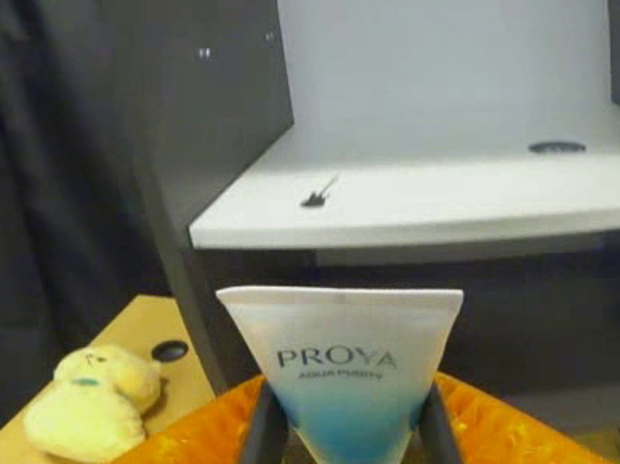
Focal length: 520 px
Q: From the camera, how far is the point at (457, 204)?
A: 308 millimetres.
Q: Work out how far the point at (161, 167) is from the camera's viewpoint.
A: 298 millimetres.
Q: The point at (364, 87) or the point at (535, 29), which one's closer?
A: The point at (535, 29).
Q: Estimate the distance between the camera and the point at (175, 240).
A: 316 millimetres.
Q: quick q: the point at (292, 239) farther from cam than the point at (202, 420)?
A: Yes.
Q: Checking: how far is the point at (202, 420) from the point at (161, 167)?
A: 207 millimetres.
